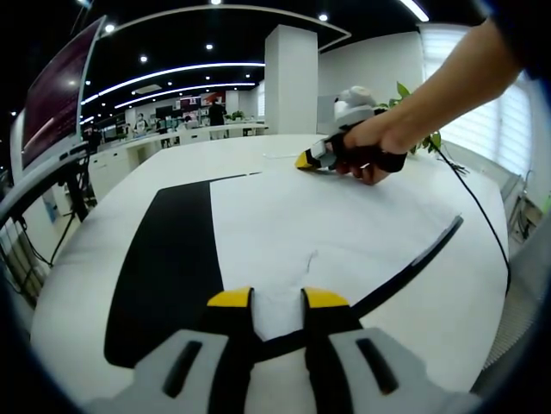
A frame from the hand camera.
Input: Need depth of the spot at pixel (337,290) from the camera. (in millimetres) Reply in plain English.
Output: The range from the camera to the spot at pixel (337,290) is 117 mm.
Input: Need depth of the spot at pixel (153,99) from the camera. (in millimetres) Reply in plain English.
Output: The range from the camera to the spot at pixel (153,99) is 4635 mm.
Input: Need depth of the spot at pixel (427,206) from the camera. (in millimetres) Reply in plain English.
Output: The range from the camera to the spot at pixel (427,206) is 217 mm.
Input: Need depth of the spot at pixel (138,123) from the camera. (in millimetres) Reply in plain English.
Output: The range from the camera to the spot at pixel (138,123) is 3703 mm.
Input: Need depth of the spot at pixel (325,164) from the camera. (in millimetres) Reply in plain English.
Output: The range from the camera to the spot at pixel (325,164) is 306 mm.
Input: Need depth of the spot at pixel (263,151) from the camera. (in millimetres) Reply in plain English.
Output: The range from the camera to the spot at pixel (263,151) is 581 mm.
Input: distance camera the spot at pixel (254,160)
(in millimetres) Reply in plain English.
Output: Along the camera's viewing axis, the spot at pixel (254,160) is 465 mm out.
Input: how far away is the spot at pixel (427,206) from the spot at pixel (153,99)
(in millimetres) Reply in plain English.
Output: The segment joining the spot at pixel (153,99) and the spot at pixel (427,206) has a length of 7639 mm.
